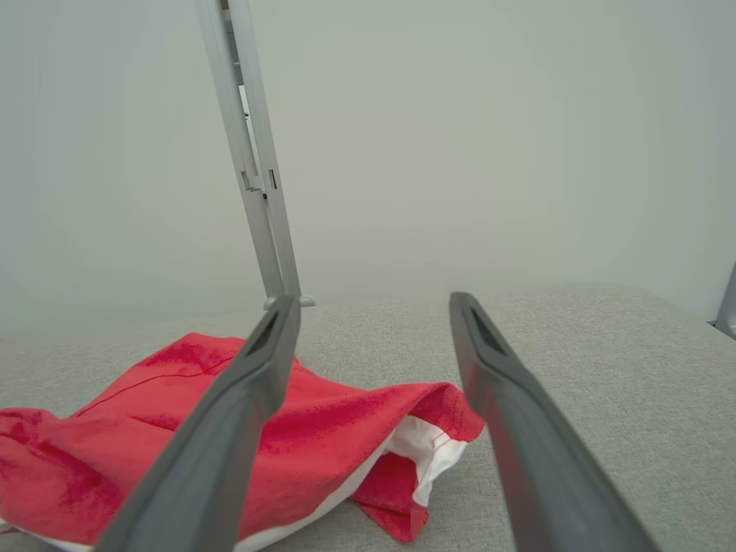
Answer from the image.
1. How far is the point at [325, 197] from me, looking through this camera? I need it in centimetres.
71.0 centimetres
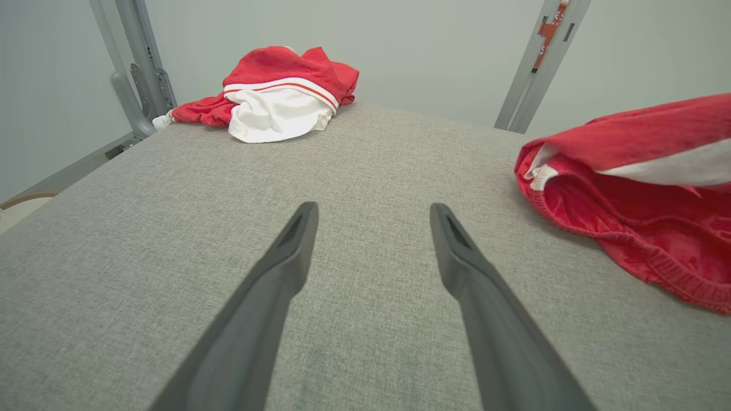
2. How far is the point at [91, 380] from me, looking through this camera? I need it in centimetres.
13.9 centimetres
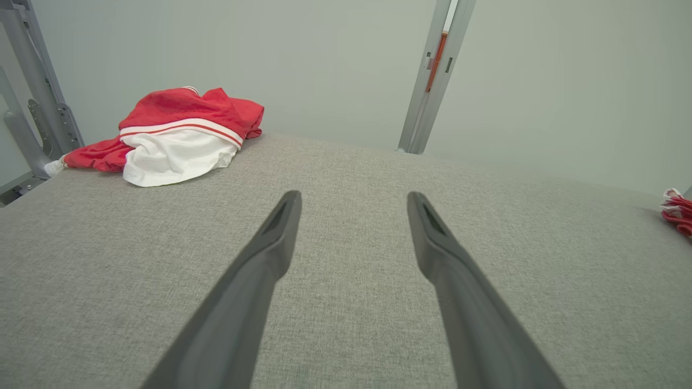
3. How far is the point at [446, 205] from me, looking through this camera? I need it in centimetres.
32.1 centimetres
